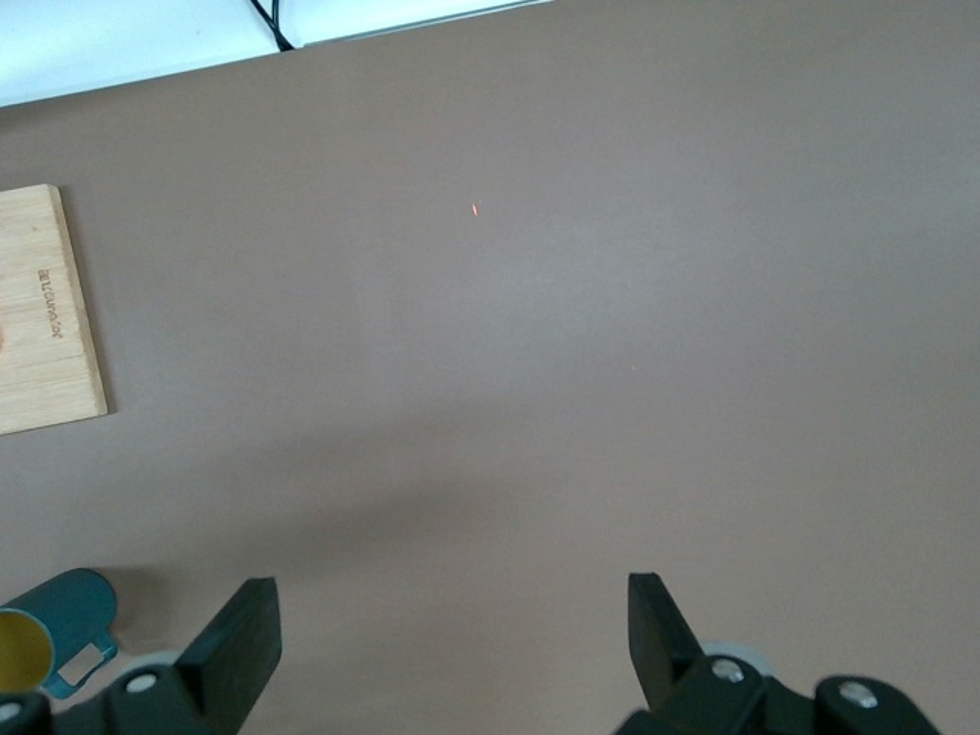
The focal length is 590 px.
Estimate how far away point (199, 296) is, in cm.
60.3
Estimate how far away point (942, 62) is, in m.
0.594
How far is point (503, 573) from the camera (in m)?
0.622
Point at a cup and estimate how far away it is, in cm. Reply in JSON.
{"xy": [66, 613], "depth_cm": 55.5}
